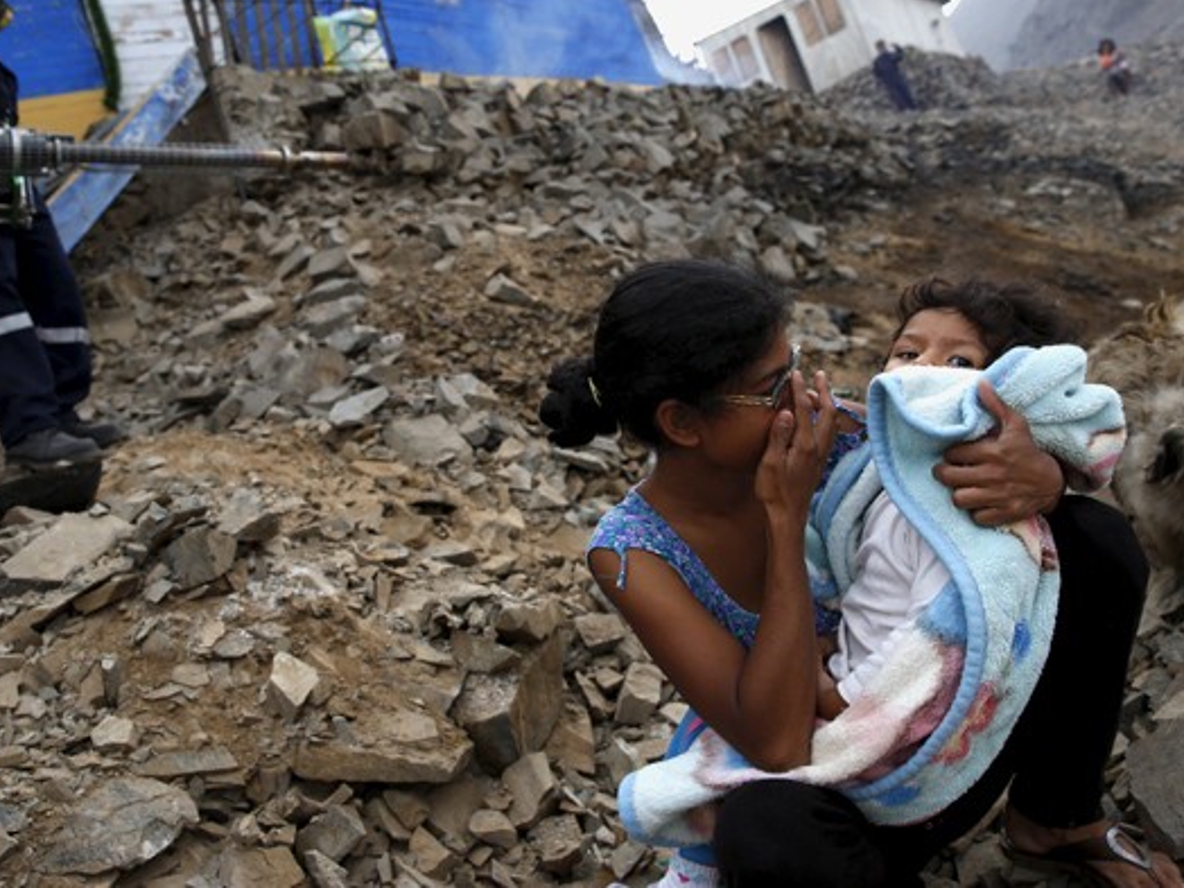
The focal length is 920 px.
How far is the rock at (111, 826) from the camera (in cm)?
198.8
